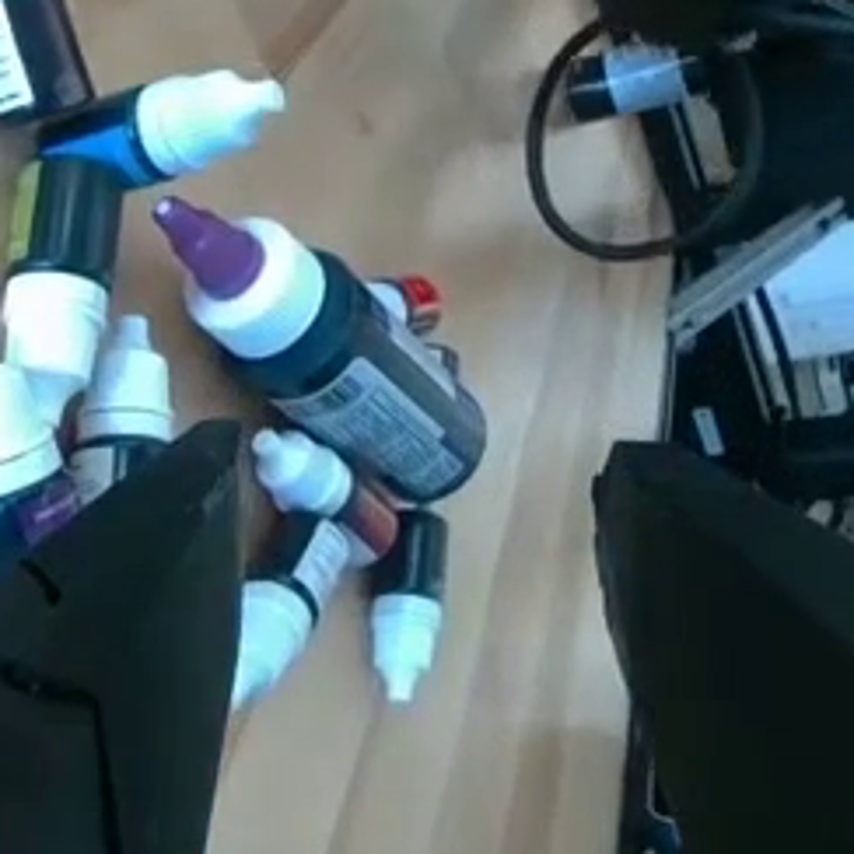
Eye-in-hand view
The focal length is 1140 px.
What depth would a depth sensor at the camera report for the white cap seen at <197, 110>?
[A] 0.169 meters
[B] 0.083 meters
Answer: A
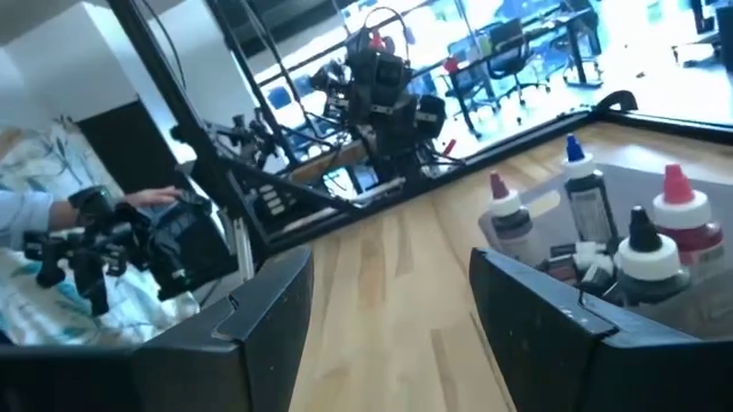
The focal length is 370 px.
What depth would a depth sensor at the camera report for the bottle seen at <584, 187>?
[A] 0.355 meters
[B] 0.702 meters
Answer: A
